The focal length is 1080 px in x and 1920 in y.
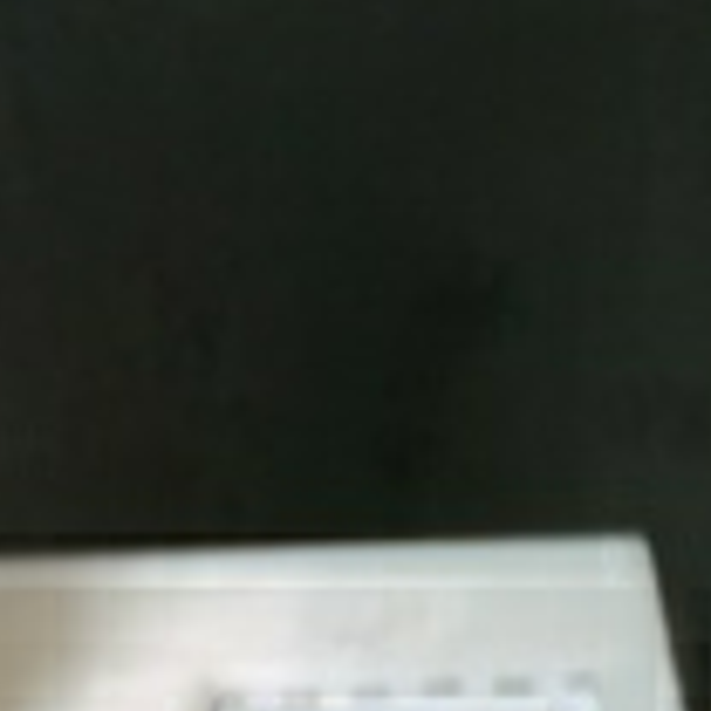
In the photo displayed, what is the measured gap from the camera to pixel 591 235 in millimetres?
129

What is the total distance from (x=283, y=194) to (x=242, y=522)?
0.081 ft

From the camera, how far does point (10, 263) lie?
140 mm

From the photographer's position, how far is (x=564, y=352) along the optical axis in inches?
5.17

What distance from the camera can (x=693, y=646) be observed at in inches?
5.29

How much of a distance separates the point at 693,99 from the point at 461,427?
3.6cm

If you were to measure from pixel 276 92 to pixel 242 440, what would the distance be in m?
0.025

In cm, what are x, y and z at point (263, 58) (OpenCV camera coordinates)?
(-1.1, -2.0, 13.1)

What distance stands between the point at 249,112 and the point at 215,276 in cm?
1.2

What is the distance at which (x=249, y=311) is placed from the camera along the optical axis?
0.136m

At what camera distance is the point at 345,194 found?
132 mm

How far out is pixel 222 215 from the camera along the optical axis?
13.5 cm

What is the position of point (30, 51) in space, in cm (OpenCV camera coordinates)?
(-3.8, -2.0, 13.5)

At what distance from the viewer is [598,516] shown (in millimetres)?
134

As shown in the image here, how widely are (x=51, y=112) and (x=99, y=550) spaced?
31 millimetres

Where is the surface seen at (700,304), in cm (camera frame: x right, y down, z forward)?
(4.2, -0.4, 12.8)

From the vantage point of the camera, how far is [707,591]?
0.437ft
